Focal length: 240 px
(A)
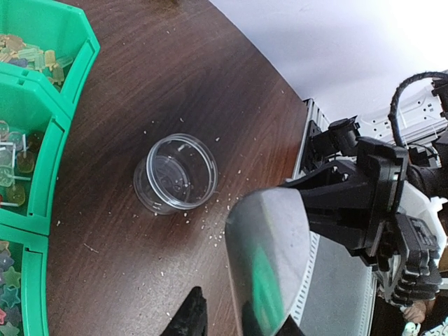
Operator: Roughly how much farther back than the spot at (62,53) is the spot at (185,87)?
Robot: I'd say 5.4 in.
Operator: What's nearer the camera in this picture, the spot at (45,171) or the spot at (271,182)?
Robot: The spot at (45,171) is the nearer one.
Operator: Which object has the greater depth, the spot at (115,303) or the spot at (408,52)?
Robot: That's the spot at (408,52).
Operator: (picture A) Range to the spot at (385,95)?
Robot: 24.4 in or so.
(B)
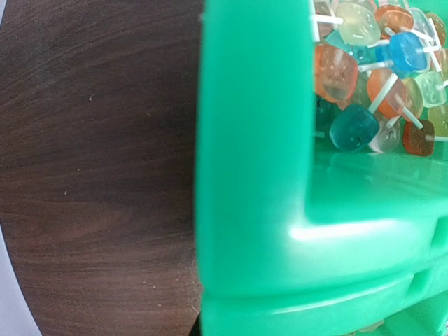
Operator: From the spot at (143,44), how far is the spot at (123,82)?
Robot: Roughly 1.5 in in a straight line.
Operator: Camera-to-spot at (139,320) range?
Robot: About 7.4 in.
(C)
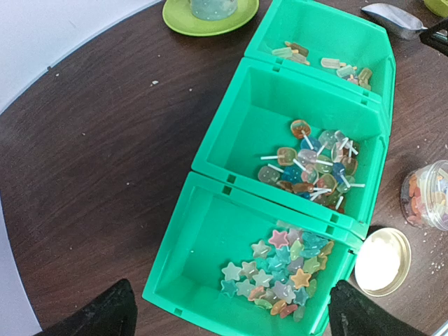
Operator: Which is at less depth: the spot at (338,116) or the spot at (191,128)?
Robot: The spot at (338,116) is closest.
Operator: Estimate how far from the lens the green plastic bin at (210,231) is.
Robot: 10.1 in.
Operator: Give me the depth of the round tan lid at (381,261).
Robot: That's 9.3 in.
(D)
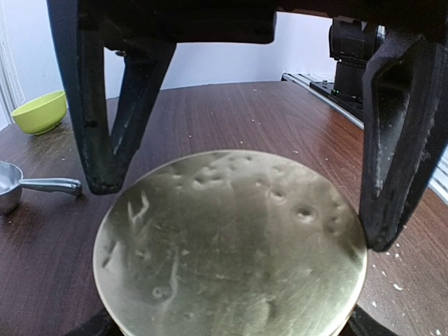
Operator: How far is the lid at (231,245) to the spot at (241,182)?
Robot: Best guess: 1.0 in.
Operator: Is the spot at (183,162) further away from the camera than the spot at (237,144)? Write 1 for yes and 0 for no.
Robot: 0
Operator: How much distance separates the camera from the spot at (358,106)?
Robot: Estimated at 12.7 in.
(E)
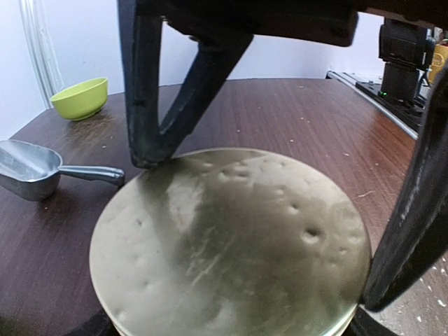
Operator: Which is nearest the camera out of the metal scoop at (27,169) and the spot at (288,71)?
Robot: It looks like the metal scoop at (27,169) is nearer.
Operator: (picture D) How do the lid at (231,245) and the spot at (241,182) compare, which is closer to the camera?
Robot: Pretty sure it's the lid at (231,245).
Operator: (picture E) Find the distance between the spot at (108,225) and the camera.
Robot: It's roughly 2.5 in from the lens.
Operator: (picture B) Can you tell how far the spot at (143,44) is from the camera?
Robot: It's 6.9 in away.
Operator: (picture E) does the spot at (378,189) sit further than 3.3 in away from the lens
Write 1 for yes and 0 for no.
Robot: 1
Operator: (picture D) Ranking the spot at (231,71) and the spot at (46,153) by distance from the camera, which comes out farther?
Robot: My answer is the spot at (231,71).
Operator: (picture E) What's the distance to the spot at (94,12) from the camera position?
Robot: I'd say 15.5 in.
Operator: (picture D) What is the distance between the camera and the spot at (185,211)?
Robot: 2.8 in, roughly.
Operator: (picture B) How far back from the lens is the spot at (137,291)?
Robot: I'd say 7.3 in.
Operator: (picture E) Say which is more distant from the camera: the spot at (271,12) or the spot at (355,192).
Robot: The spot at (355,192) is the more distant one.
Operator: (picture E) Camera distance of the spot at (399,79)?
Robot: 11.0 in.
